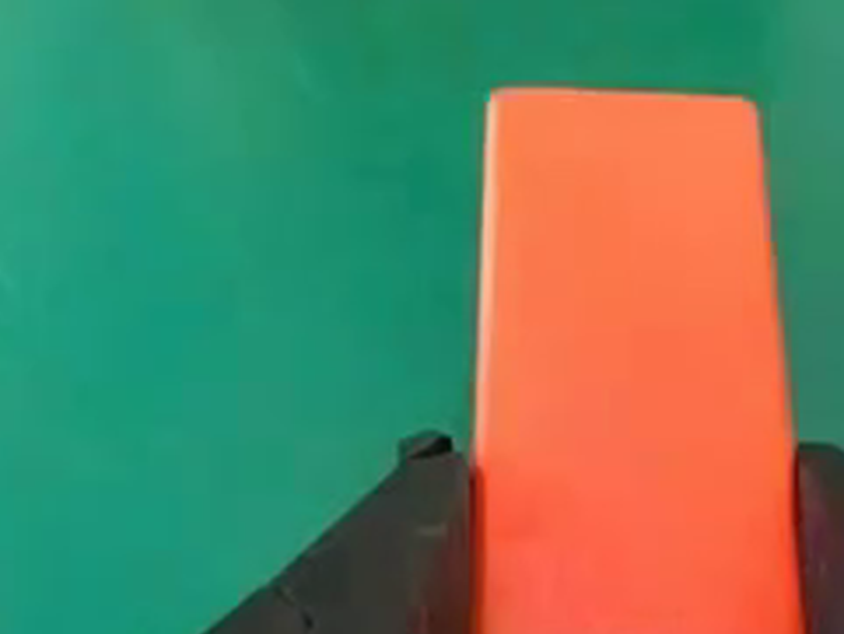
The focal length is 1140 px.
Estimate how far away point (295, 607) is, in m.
0.071
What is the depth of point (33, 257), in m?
0.141
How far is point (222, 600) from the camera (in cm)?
11.9
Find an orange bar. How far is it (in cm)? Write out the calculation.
Location: (632, 429)
Edge pixels: (478, 389), (786, 393)
Span in the image = sqrt((786 - 478)^2 + (393 - 389)^2) = 308 px
Physical span: about 2.8 cm
Distance from the camera = focal length * physical span / span in the image = 1140 * 2.8 / 308 = 10.4 cm
